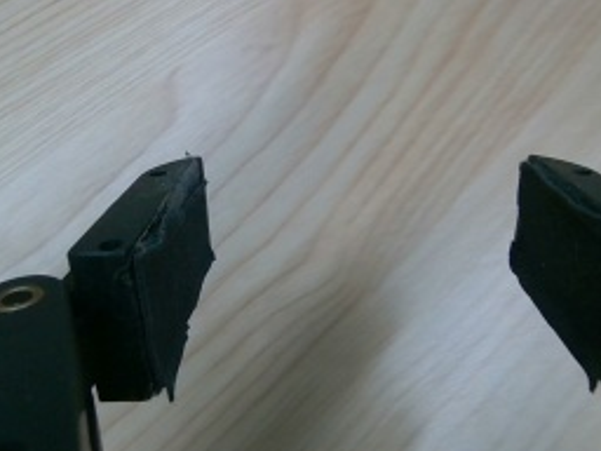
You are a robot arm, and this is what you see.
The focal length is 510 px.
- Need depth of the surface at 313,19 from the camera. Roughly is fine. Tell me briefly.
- In camera coordinates, the surface at 313,19 has a depth of 16 cm.
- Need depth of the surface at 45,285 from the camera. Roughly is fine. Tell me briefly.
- In camera coordinates, the surface at 45,285 has a depth of 7 cm.
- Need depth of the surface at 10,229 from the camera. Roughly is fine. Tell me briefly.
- In camera coordinates, the surface at 10,229 has a depth of 13 cm.
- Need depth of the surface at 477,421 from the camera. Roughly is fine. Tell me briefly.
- In camera coordinates, the surface at 477,421 has a depth of 13 cm.
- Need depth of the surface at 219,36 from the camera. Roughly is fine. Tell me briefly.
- In camera coordinates, the surface at 219,36 has a depth of 16 cm.
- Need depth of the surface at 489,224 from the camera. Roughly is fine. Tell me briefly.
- In camera coordinates, the surface at 489,224 has a depth of 15 cm.
